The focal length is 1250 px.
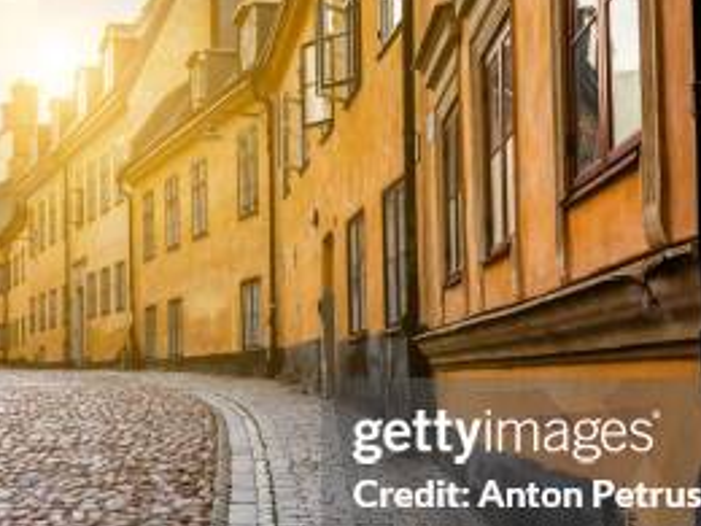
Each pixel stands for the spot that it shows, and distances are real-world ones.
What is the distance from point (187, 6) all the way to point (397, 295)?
21765 millimetres

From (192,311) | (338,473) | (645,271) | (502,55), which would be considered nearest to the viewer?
(645,271)

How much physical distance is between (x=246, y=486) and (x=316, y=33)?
994cm

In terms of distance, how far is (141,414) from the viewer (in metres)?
15.4

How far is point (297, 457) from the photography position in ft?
36.9

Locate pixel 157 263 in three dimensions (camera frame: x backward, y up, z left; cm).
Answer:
(-3165, 0, 493)

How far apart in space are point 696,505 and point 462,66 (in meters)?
6.42

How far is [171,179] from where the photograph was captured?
1213 inches

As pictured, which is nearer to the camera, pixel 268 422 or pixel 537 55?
pixel 537 55

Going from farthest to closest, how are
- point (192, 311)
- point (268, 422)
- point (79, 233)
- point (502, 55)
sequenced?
point (79, 233) > point (192, 311) > point (268, 422) > point (502, 55)

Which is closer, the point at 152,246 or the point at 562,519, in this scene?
the point at 562,519

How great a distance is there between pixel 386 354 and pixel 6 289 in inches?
1645

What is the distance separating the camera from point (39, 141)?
5241cm

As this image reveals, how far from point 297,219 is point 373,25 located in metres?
6.49

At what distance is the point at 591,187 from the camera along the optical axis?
6.02 metres

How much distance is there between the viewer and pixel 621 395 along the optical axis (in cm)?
524

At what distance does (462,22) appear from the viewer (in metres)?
10.0

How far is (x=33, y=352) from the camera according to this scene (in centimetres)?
4745

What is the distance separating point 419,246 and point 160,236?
20.2 m

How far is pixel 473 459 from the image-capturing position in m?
9.39

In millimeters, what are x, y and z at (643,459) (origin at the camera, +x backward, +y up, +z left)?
(-5003, -759, -1112)

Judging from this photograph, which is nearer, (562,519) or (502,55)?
(562,519)

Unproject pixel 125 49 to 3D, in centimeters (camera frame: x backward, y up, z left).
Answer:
(-3803, 659, 694)
